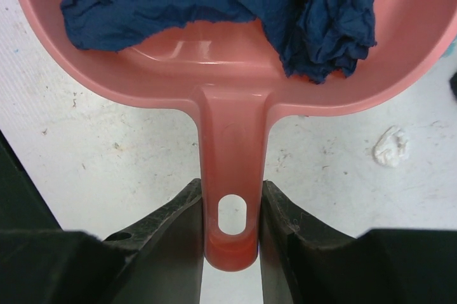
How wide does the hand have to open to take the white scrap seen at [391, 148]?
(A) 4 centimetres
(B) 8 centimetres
(A)
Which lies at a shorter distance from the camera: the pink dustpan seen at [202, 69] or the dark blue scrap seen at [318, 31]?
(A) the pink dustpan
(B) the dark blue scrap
(B)
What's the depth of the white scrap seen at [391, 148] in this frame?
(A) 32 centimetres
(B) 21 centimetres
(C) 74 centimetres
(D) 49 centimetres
(A)
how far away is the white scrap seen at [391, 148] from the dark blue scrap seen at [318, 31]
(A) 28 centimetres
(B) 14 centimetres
(A)
